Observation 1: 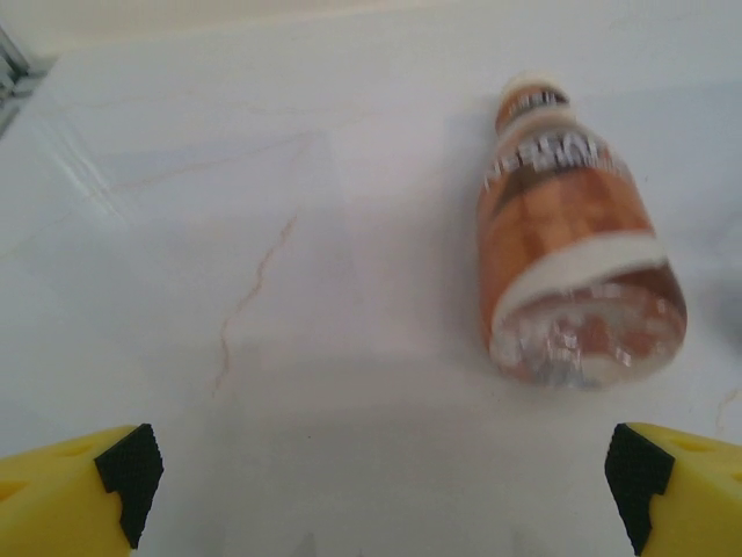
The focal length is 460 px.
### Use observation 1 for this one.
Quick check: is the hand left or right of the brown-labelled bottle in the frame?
left

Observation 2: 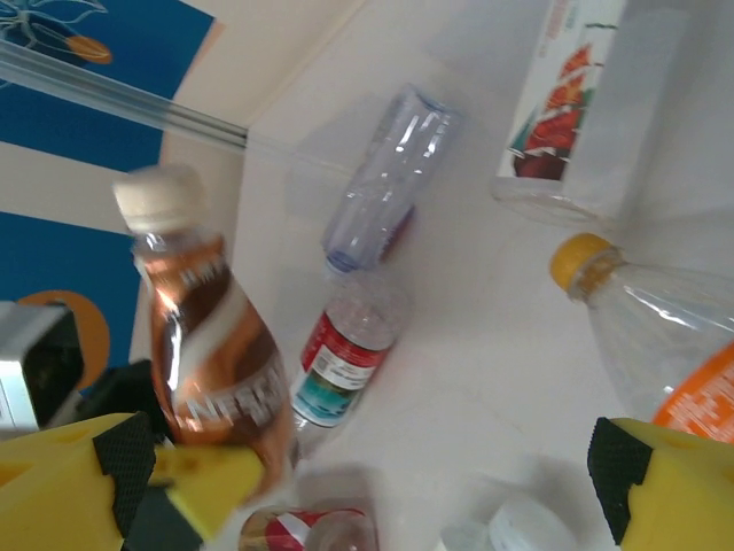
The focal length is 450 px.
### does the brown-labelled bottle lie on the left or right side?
left

